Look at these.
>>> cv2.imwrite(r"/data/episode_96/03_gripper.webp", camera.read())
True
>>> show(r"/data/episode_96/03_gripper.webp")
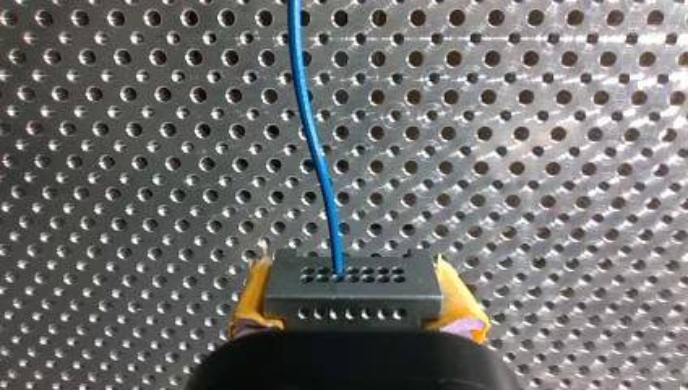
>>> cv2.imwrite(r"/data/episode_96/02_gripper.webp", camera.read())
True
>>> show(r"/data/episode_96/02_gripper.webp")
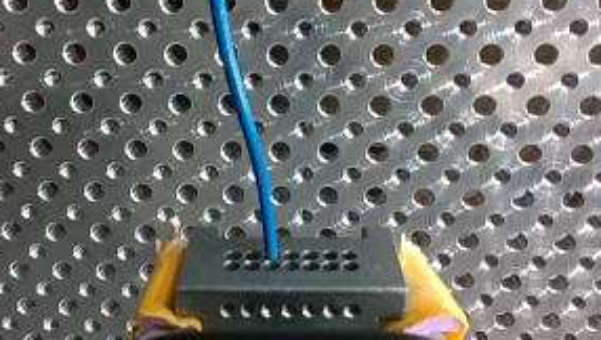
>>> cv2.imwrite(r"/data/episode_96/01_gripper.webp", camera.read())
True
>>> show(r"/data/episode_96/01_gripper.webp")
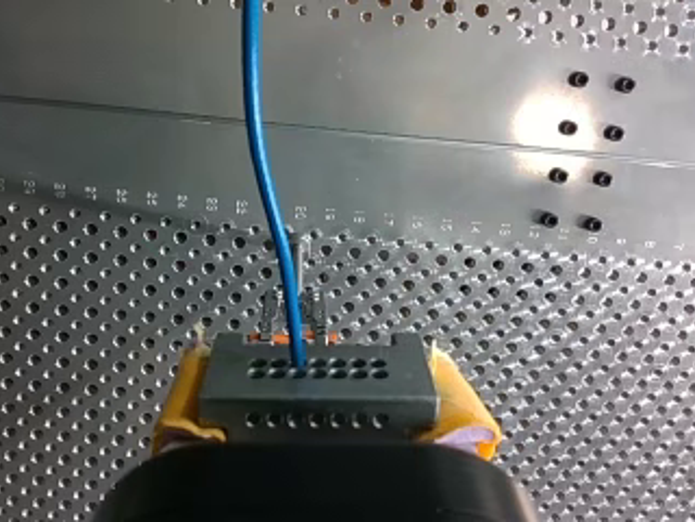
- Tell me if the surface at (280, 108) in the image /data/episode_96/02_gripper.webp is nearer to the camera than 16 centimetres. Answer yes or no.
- No.
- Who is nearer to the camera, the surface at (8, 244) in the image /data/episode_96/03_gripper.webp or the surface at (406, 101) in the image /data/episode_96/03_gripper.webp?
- The surface at (406, 101) in the image /data/episode_96/03_gripper.webp.
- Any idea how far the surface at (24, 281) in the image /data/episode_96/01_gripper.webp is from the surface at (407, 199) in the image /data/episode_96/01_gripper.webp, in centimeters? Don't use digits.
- Twenty-seven centimetres.
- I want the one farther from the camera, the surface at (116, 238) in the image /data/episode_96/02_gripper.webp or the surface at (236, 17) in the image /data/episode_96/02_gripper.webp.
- The surface at (116, 238) in the image /data/episode_96/02_gripper.webp.
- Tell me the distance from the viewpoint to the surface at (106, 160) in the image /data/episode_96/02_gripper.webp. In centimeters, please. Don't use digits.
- Twenty-six centimetres.
